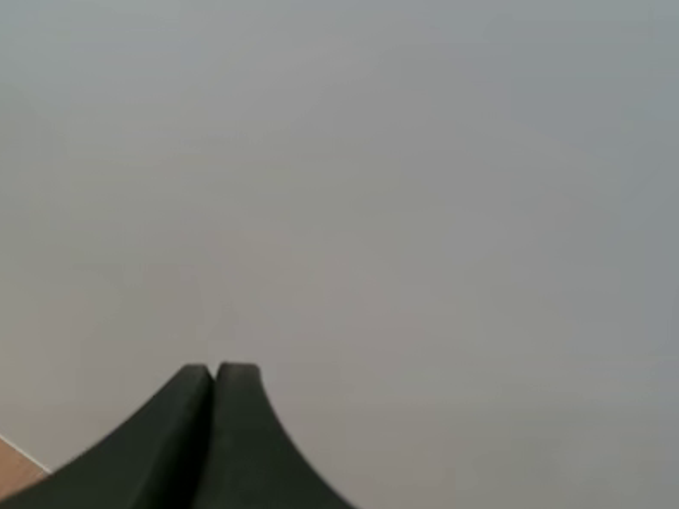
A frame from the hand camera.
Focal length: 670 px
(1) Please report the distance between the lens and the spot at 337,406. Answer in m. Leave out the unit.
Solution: 0.308
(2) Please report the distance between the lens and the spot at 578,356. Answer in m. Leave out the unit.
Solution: 0.235
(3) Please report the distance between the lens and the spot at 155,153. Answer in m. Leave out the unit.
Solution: 0.276
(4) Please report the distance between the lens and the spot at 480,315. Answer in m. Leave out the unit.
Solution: 0.244
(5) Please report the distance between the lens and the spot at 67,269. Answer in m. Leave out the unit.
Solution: 0.353
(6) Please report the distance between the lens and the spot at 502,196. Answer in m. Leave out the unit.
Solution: 0.216
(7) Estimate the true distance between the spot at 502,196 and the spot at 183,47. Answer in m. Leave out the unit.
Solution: 0.127
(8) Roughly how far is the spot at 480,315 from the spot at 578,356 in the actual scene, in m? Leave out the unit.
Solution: 0.035
